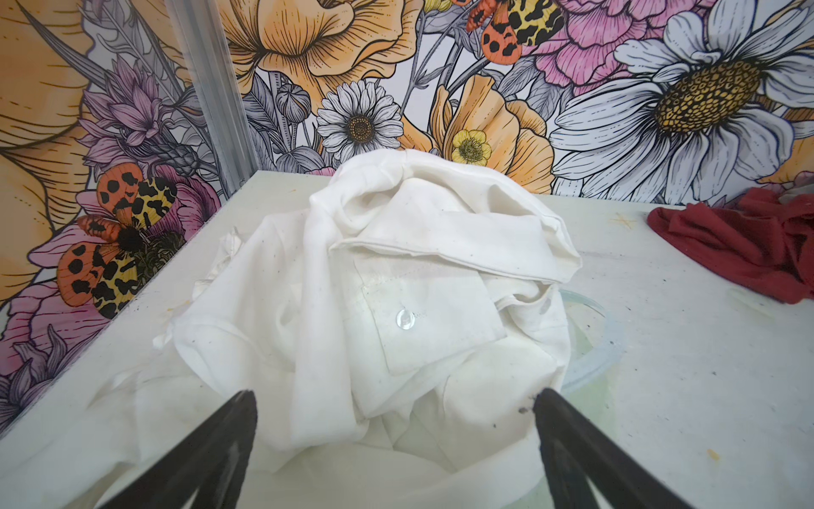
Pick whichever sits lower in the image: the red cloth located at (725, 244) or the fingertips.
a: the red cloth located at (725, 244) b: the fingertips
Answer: b
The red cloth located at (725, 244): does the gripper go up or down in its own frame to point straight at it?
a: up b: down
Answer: b
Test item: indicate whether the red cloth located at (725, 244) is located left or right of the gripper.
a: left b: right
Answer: b
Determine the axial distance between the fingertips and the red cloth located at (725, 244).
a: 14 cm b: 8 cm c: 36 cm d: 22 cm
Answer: d
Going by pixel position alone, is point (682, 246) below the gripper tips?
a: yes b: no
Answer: b
